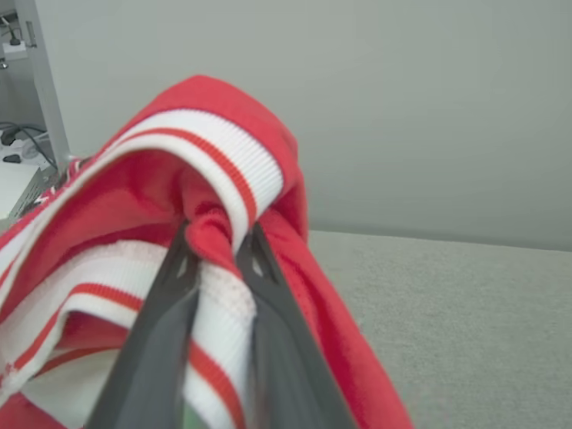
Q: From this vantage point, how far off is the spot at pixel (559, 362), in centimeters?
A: Estimated at 33.7 centimeters.
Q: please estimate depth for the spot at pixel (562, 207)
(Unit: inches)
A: It's 25.4 inches away.
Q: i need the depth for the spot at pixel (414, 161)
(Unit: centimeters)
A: It's 57.4 centimeters away.
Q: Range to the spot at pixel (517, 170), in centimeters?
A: Close to 59.2 centimeters.
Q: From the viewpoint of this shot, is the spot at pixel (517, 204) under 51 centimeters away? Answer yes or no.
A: No
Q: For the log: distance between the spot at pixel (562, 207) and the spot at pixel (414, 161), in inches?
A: About 9.9 inches.
